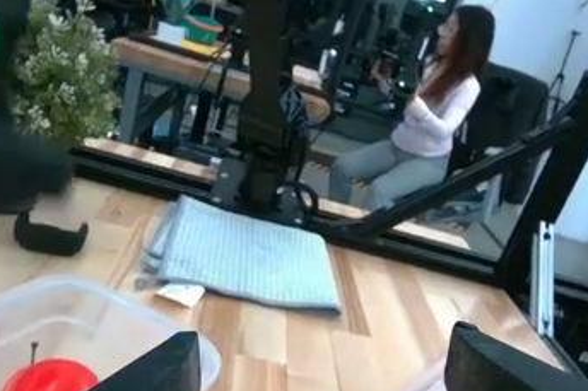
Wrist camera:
Q1. How far is the pepper @ (55, 379) beyond where the jaws currently end, along the gripper axis in centimetres? Just the number.
A1. 15

Q2. Is the pepper @ (55, 379) right of the gripper or left of it?
A2. left

Q3. Which way, up or down in the wrist camera picture, should the jaws move so they point straight at the pepper @ (55, 379)?
A3. down

